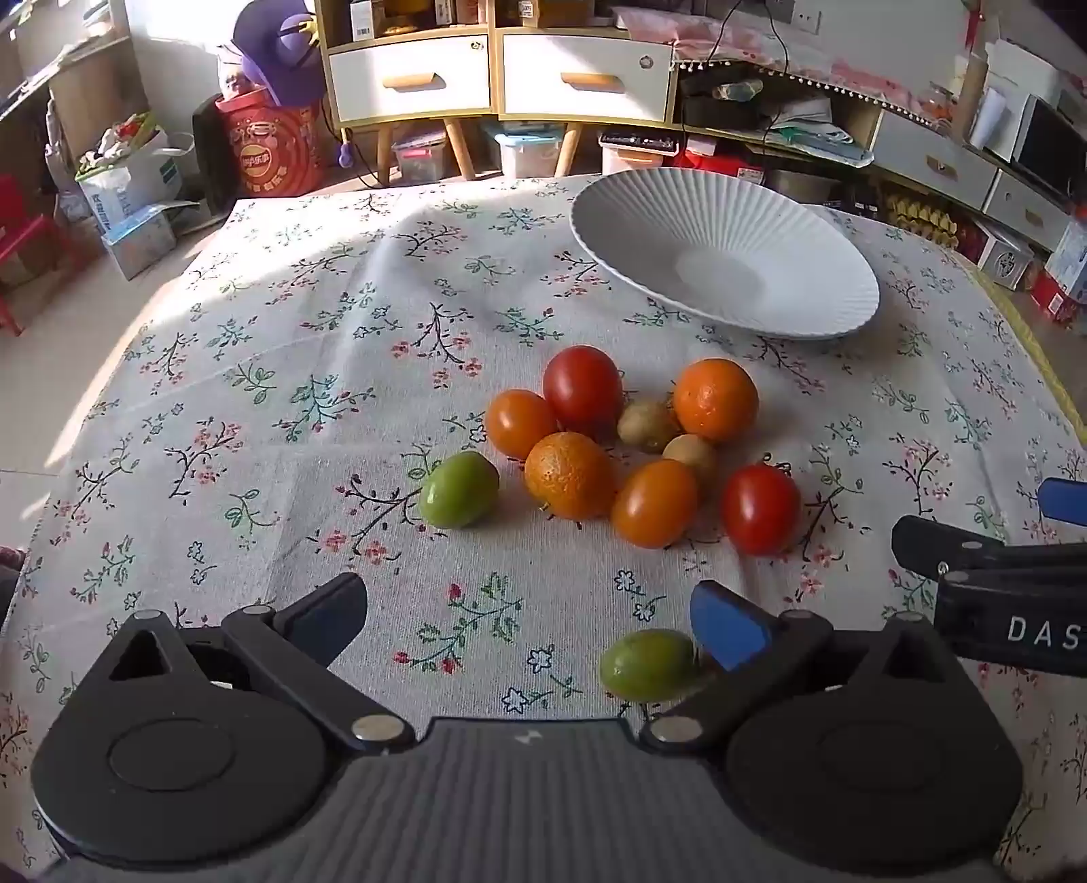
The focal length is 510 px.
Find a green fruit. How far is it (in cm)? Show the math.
Location: (459, 490)
Endpoints: (421, 515), (496, 468)
Apparent size = √((496 − 421)² + (515 − 468)²) = 89 px
True size ≈ 3.4 cm
Depth = focal length × true size ÷ apparent size = 510 × 3.4 ÷ 89 = 19.5 cm
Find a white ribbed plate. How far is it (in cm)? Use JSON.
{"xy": [802, 299], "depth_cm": 26.7}
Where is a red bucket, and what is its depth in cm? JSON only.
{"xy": [276, 150], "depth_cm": 93.9}
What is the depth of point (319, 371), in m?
0.252
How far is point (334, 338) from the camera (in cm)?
26.7
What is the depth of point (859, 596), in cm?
17.4
